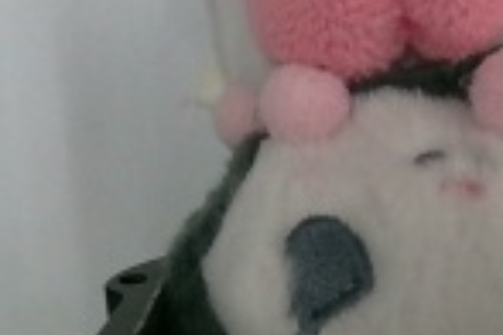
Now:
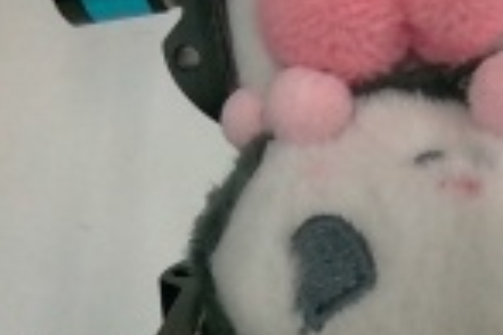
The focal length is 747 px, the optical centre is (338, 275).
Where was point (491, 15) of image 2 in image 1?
moved
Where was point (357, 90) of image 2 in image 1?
moved
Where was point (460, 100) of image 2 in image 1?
moved
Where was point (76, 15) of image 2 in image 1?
moved
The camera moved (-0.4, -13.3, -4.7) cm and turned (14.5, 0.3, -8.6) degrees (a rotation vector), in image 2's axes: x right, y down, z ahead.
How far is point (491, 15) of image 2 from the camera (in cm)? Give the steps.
In image 1: it moved, so can't triangulate
Estimated depth ≈ 6.5 cm
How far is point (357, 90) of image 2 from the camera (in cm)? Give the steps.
In image 1: it moved, so can't triangulate
Estimated depth ≈ 6.9 cm
